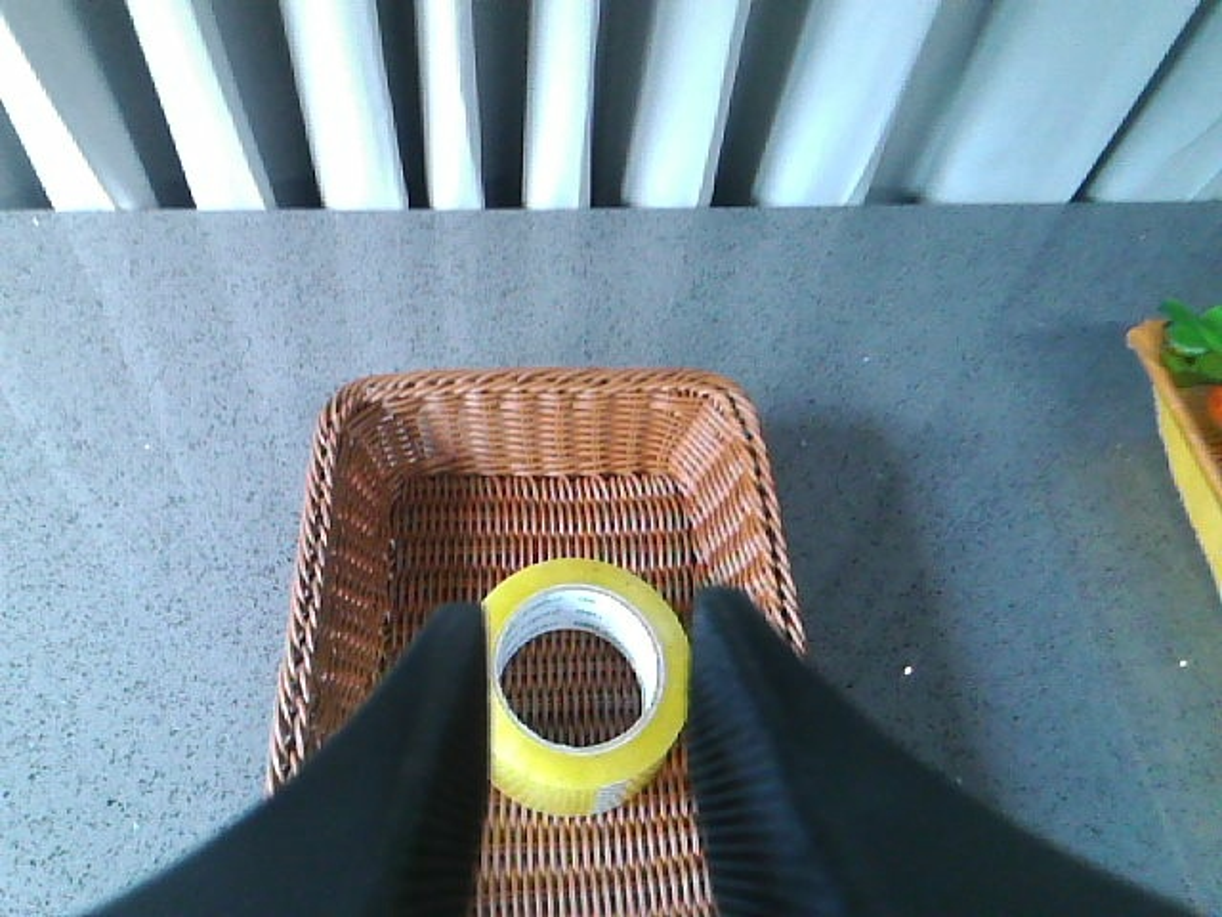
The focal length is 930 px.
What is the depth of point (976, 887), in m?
0.062
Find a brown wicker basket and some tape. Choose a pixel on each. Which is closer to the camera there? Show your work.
Brown wicker basket: pixel (451, 478), depth ~ 55.0 cm
Tape: pixel (592, 597), depth ~ 46.6 cm
Comparison: 46.6 < 55.0
Closer: tape
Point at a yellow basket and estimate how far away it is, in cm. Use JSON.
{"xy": [1190, 434], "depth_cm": 57.0}
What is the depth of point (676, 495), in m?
0.555
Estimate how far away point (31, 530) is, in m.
0.525
